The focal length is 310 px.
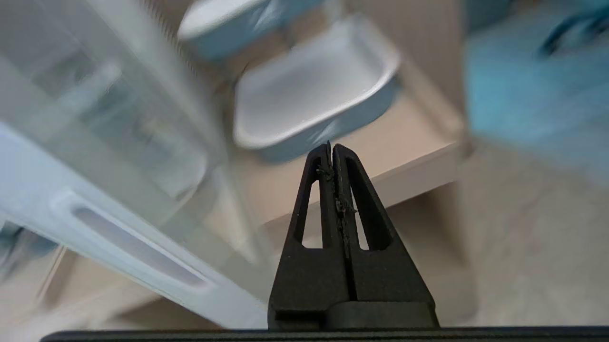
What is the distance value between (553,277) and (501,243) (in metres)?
0.191

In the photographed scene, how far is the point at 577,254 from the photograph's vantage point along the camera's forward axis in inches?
43.91

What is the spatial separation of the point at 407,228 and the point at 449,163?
0.484m

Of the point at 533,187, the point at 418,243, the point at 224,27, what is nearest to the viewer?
the point at 224,27

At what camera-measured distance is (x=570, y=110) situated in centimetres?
144.8

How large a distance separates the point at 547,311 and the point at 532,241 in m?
0.260

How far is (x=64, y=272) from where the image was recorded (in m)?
0.667

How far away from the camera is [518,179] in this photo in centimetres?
135.7

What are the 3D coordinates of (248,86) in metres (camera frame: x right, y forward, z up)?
(-0.156, 0.831, 0.228)

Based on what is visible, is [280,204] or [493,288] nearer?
[280,204]

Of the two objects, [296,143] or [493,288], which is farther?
[493,288]

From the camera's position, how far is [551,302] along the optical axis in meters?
1.063

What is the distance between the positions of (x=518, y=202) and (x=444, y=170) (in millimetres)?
1039

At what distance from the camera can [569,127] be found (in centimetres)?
140.1

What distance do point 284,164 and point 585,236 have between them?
48.60 inches

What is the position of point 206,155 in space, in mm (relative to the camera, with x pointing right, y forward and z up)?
(-194, 602, 30)

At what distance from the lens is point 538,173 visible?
1337 millimetres

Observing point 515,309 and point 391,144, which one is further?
point 515,309

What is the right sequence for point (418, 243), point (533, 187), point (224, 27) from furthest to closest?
point (533, 187) → point (418, 243) → point (224, 27)

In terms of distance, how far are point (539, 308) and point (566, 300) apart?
0.089m

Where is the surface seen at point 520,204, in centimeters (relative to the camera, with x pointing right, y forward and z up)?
(90.6, 129.2, -14.3)

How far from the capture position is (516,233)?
48.47 inches

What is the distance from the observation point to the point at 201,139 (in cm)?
59.9
